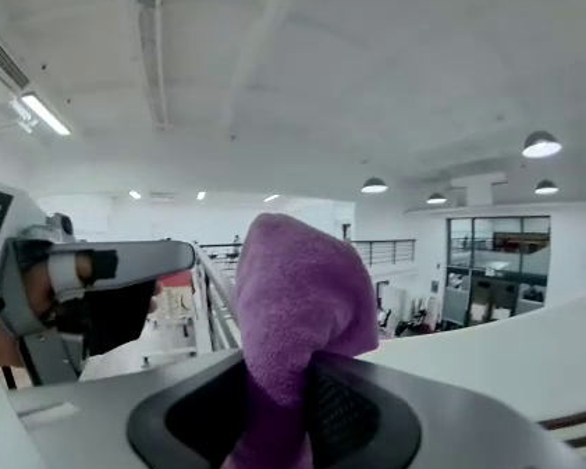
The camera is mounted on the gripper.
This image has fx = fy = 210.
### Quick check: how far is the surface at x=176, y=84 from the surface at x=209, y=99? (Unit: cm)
Roughly 62.2 centimeters in a straight line.

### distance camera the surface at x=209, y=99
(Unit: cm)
I'd say 306.1 centimeters.

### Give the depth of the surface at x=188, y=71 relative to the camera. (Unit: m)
About 2.375 meters.

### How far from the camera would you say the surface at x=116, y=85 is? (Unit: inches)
Roughly 82.2 inches from the viewpoint.

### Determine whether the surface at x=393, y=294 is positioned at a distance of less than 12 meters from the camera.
Yes.

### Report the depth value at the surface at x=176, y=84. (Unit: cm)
Roughly 256.0 centimeters.

